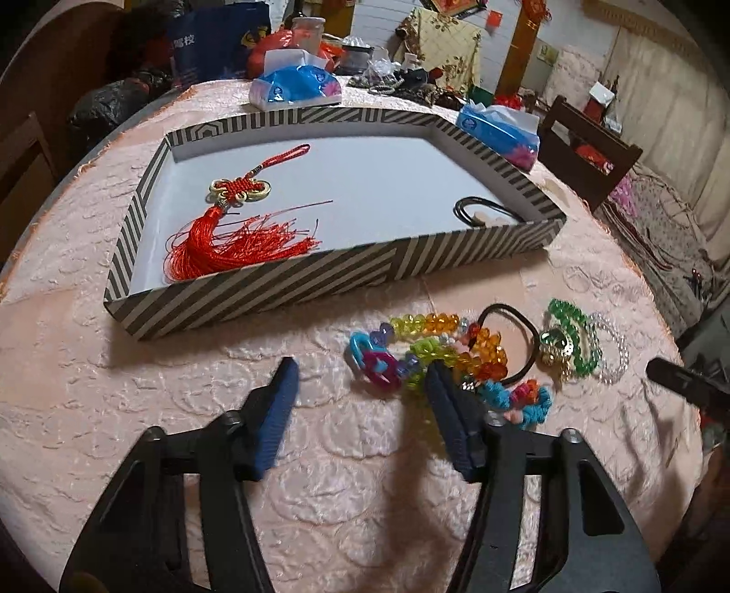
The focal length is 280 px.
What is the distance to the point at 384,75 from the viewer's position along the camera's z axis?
51.0 cm

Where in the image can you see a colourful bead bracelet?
(438, 338)

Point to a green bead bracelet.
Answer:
(575, 338)

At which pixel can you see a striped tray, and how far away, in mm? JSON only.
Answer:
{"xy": [256, 292], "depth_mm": 131}

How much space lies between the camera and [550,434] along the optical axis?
0.400 ft

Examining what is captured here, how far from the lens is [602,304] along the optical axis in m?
0.197

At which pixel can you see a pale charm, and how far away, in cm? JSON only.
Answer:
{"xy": [479, 212], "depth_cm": 22.9}

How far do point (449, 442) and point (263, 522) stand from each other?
8.4 cm

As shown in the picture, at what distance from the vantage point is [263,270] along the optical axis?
120 millimetres

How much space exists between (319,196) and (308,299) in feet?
0.335

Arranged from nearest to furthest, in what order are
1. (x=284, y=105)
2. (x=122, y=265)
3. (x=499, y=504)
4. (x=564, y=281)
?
(x=499, y=504) < (x=122, y=265) < (x=564, y=281) < (x=284, y=105)

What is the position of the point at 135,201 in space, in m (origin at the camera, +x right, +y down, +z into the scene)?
(-0.156, -0.068, 0.139)

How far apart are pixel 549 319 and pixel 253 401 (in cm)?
19.7

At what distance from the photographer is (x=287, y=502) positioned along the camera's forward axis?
3.66 inches

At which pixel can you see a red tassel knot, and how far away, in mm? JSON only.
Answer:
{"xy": [228, 247], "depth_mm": 166}

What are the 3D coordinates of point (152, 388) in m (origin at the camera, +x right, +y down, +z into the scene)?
(-0.106, 0.045, 0.109)

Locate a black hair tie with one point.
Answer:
(525, 333)

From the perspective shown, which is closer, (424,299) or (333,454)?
(333,454)

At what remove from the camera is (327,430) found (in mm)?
116

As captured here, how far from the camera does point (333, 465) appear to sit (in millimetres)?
107

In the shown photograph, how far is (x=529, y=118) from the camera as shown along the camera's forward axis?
12.06 inches

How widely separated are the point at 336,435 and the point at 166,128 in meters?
0.482
